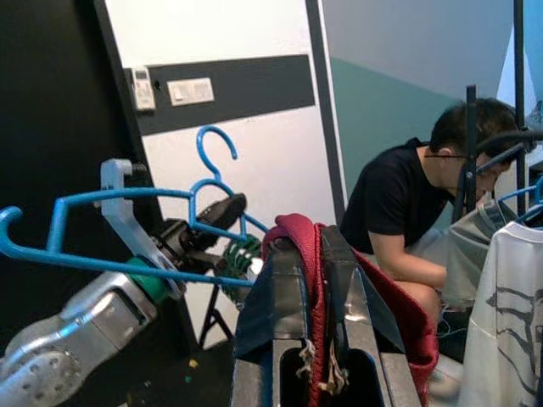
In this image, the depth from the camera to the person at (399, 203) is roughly 93.0cm.
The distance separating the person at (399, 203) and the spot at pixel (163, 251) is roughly 74.6cm.
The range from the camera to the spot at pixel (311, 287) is 7.7cm.
